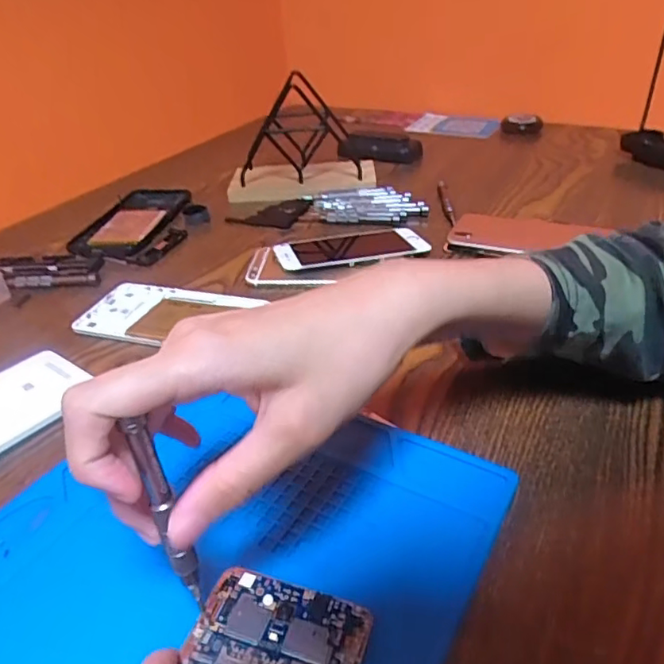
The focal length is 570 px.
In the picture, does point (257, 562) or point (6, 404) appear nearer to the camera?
point (257, 562)

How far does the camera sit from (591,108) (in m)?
0.756

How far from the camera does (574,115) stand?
30.15 inches

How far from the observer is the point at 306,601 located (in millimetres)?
240

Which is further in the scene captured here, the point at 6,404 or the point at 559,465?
the point at 6,404

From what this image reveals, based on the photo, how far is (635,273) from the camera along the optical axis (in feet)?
0.953

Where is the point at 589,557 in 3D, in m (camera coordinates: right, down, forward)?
(0.118, 0.103, 0.259)

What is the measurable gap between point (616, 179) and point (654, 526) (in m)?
0.505

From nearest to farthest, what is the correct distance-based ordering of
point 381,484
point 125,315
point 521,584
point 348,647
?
point 348,647, point 521,584, point 381,484, point 125,315

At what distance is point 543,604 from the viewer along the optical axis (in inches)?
9.58

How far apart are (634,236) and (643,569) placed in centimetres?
17.1

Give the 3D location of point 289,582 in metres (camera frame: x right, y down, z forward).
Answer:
(-0.019, 0.112, 0.252)

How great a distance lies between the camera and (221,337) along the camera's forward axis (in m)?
0.192

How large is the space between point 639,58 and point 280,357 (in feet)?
2.294

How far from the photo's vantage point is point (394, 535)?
0.902 feet

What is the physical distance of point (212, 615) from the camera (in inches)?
9.40

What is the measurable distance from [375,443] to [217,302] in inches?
8.07

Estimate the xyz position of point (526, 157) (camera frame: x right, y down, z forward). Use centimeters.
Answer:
(25.1, -22.6, 73.2)

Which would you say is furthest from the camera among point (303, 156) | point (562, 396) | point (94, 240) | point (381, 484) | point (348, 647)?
point (303, 156)

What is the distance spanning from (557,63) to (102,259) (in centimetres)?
53.0

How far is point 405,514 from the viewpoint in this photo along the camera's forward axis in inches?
11.19

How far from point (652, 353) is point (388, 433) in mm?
148
